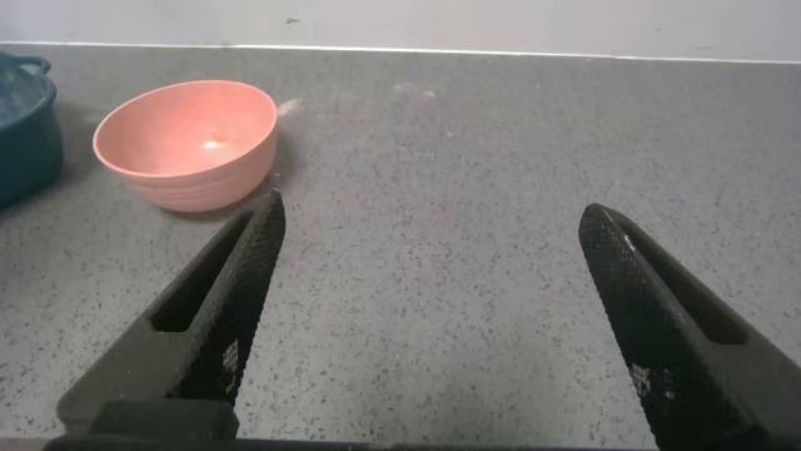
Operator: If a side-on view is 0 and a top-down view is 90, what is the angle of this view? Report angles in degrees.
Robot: 46°
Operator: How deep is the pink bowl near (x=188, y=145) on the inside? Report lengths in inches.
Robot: 2 in
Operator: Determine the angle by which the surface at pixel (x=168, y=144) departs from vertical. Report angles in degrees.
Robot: 36°
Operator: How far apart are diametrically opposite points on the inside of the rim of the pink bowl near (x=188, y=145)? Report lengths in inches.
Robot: 5 in
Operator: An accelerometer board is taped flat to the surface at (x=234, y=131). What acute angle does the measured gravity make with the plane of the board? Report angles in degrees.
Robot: 35°
